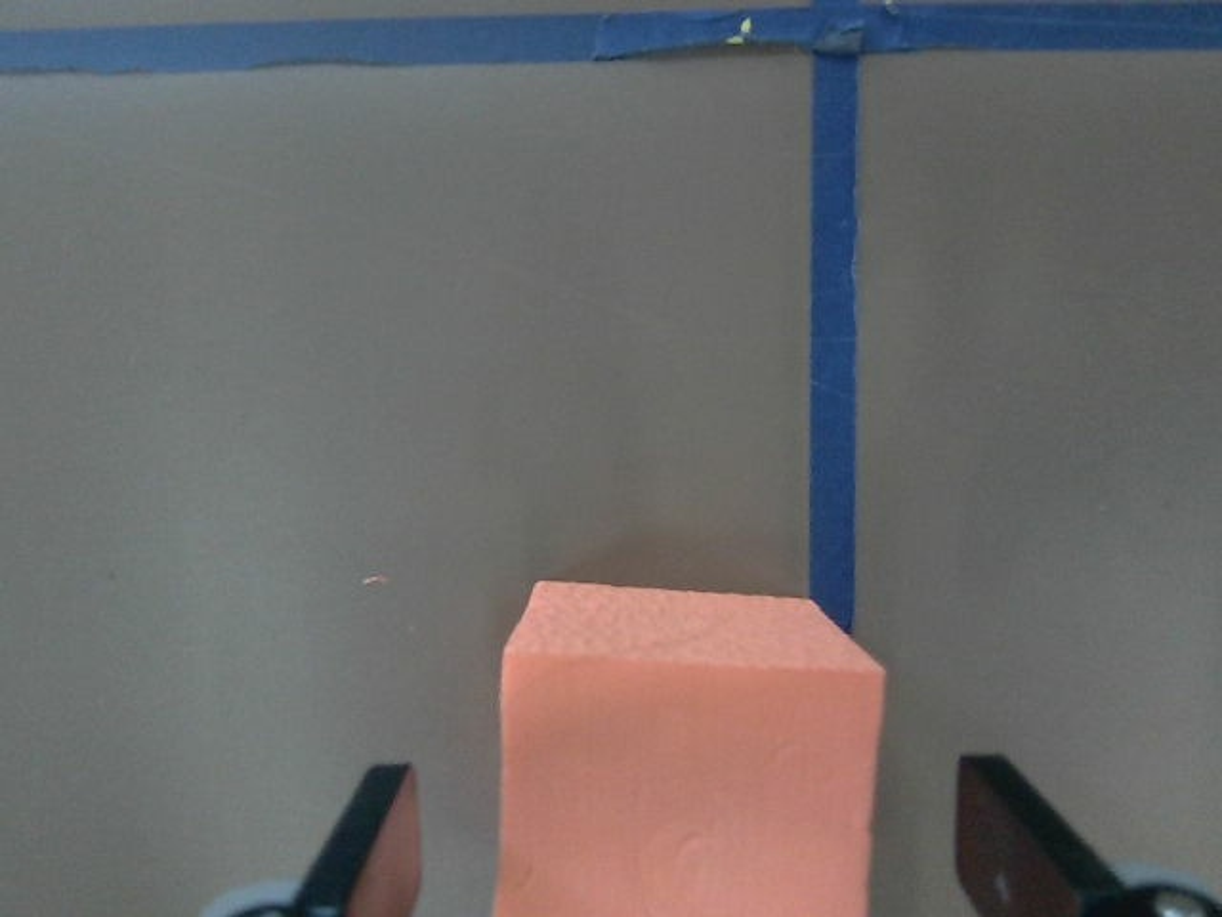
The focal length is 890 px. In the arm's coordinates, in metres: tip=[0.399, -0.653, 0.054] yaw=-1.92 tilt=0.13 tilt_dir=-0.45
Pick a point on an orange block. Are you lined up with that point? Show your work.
Orange block: pixel (690, 734)
Where the gripper would land: (681, 780)
Gap right in the image ≈ -0.001 m
Gap up in the image ≈ 0.018 m
Image right, in the arm's axes = (cos(yaw), sin(yaw)) = (cos(-1.92), sin(-1.92)) = (-0.342, -0.940)
Image up, in the arm's axes = (-sin(yaw), cos(yaw)) = (0.940, -0.342)
Move = gap right × image right + gap up × image up = -0.001 × (-0.342, -0.940) + 0.018 × (0.940, -0.342) = (0.017, -0.005) m
New position = tip + move = (0.399, -0.653) + (0.017, -0.005) = (0.416, -0.658) m
Length of the move = √(0.017² + (-0.005)²) = 0.018 m
Lined up (within 0.02 m)? 0.018 < 0.02, so yes
